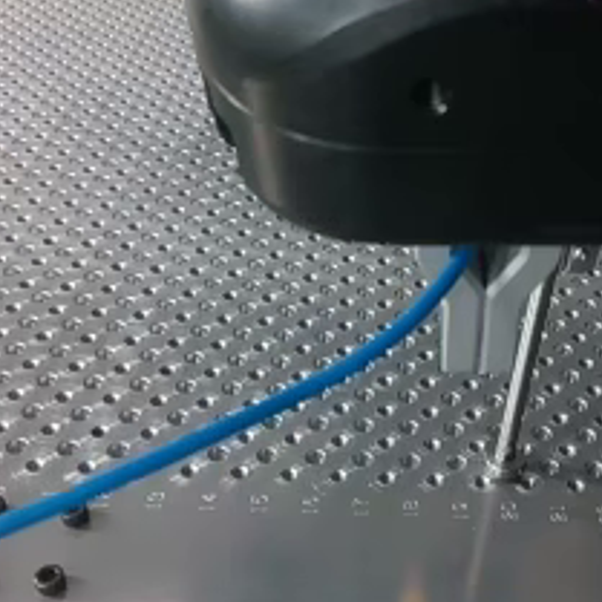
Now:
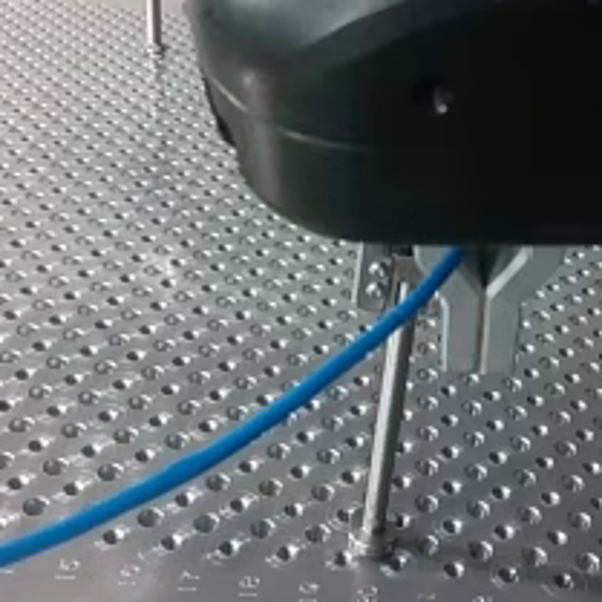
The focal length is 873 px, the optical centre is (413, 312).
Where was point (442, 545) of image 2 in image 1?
[562, 467]
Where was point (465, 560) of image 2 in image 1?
[583, 477]
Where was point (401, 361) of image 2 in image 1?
[540, 311]
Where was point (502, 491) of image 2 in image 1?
out of view
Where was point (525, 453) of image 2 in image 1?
out of view
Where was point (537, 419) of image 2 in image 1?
out of view
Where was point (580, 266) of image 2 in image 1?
out of view
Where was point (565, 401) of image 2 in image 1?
out of view
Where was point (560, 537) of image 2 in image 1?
out of view
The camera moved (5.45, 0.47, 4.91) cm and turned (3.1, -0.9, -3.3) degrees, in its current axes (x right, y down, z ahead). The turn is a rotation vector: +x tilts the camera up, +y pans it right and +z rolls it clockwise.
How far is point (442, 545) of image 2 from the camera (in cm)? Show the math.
In image 1: (562, 467)
Lens distortion: small
Corrected for the turn = (562, 467) rotated by (-3.1, 0.9, 3.3) degrees = (567, 526)
Disparity in x = 567 - 442 = 125 px
Pixels from centre = 567 - 413 = 154 px
Depth = (focal length · move right - pixels from centre · move ahead) / disparity = (873 · 5.45 - 154 · 4.91) / 125 = (4757.85 - 756.14) / 125 = 4001.71 / 125 = 32.0 cm
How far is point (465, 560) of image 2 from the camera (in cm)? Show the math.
In image 1: (583, 477)
Lens distortion: small
Corrected for the turn = (583, 477) rotated by (-3.1, 0.9, 3.3) degrees = (588, 537)
Disparity in x = 588 - 465 = 123 px
Pixels from centre = 588 - 413 = 175 px
Depth = (focal length · move right - pixels from centre · move ahead) / disparity = (873 · 5.45 - 175 · 4.91) / 123 = (4757.85 - 859.25) / 123 = 3898.6 / 123 = 31.7 cm
